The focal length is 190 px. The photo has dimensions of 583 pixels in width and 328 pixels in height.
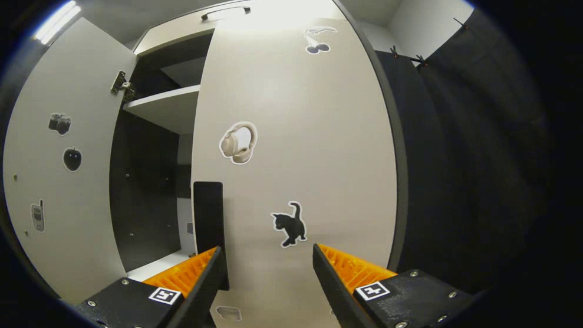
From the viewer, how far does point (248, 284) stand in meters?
0.184

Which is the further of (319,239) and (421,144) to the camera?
(421,144)

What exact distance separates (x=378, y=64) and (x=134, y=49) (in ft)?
1.802

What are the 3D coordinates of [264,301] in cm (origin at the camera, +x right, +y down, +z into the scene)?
(-2.5, 20.2, 18.1)

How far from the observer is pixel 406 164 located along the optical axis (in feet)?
0.674

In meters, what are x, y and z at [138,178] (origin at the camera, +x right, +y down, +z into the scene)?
(-0.366, 0.044, 0.344)

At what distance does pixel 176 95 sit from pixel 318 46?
0.264 m

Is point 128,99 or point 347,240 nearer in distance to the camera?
point 347,240

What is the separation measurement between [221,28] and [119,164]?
1.256 feet

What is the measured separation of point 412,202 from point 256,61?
0.738m

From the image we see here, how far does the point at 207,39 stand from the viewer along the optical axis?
0.291m

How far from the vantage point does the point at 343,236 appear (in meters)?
0.193

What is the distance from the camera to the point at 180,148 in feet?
1.753

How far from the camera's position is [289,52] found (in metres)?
0.229

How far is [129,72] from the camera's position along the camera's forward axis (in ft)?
0.852

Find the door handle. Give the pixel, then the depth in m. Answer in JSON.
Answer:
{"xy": [207, 225], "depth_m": 0.164}

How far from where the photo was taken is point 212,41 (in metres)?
0.240

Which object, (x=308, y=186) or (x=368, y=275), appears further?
(x=308, y=186)
